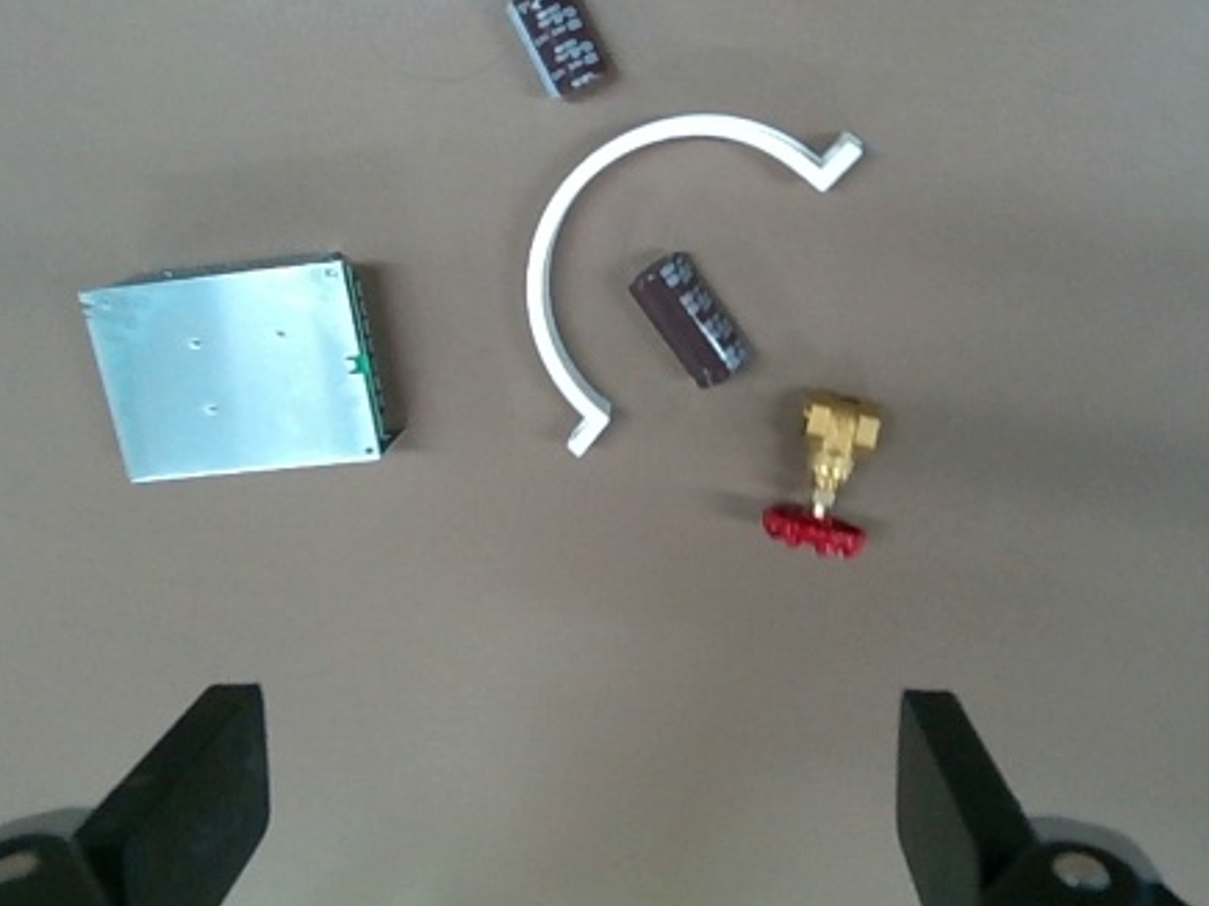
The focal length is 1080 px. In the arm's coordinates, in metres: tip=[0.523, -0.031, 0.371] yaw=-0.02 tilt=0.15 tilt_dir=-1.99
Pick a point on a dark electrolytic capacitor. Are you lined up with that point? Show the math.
Dark electrolytic capacitor: at (680, 303)
Spot straight below the gripper: (670, 305)
Gap right in the image ≈ 0.004 m
Gap up in the image ≈ 0.001 m
Image right, in the arm's axes = (cos(yaw), sin(yaw)) = (cos(-0.02), sin(-0.02)) = (1.000, -0.020)
Image up, in the arm's axes = (-sin(yaw), cos(yaw)) = (0.020, 1.000)
Move = gap right × image right + gap up × image up = 0.004 × (1.000, -0.020) + 0.001 × (0.020, 1.000) = (0.004, 0.001) m
New position = tip + move = (0.523, -0.031) + (0.004, 0.001) = (0.527, -0.030) m
Distance to move = √(0.004² + 0.001²) = 0.004 m
Lined up (within 0.02 m)? 0.004 < 0.02, so yes
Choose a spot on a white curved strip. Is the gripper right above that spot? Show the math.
White curved strip: at (816, 170)
Spot straight below the gripper: (670, 305)
Gap right in the image ≈ 0.067 m
Gap up in the image ≈ 0.061 m
Image right, in the arm's axes = (cos(yaw), sin(yaw)) = (cos(-0.02), sin(-0.02)) = (1.000, -0.020)
Image up, in the arm's axes = (-sin(yaw), cos(yaw)) = (0.020, 1.000)
Move = gap right × image right + gap up × image up = 0.067 × (1.000, -0.020) + 0.061 × (0.020, 1.000) = (0.068, 0.060) m
New position = tip + move = (0.523, -0.031) + (0.068, 0.060) = (0.591, 0.029) m
Distance to move = √(0.068² + 0.060²) = 0.091 m
Lined up (within 0.02 m)? 0.091 ≥ 0.02, so no
